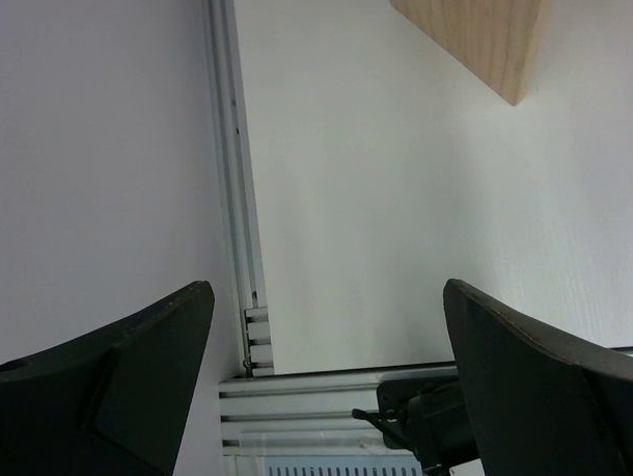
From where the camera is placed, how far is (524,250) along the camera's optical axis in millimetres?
416

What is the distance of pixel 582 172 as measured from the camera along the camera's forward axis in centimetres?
40.3

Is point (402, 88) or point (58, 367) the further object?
point (402, 88)

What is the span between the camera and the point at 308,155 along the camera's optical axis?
51.5cm

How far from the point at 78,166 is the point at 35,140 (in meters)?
0.042

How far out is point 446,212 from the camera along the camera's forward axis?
44.8cm

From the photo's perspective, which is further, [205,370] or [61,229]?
[205,370]

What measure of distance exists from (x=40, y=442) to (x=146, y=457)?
0.039 m

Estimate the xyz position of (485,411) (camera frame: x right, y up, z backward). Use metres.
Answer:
(0.046, -0.047, -0.108)

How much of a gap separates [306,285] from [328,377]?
0.368 feet

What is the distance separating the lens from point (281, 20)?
0.548 meters

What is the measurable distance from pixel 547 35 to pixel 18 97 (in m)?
0.517

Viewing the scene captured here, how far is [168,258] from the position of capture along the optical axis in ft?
1.579

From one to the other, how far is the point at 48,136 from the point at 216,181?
24.4cm

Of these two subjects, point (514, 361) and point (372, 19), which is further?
point (372, 19)

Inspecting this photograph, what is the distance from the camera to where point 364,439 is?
17.88 inches

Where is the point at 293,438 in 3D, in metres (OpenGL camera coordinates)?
(-0.028, -0.240, -0.485)

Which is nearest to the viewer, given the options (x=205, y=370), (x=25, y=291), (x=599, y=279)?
(x=25, y=291)

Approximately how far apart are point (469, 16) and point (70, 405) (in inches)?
16.22

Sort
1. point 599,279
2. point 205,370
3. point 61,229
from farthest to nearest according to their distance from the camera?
point 205,370, point 599,279, point 61,229

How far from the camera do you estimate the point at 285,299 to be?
0.507 m

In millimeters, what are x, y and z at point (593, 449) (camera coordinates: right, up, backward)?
(44, -34, -63)

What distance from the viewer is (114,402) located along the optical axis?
0.280ft
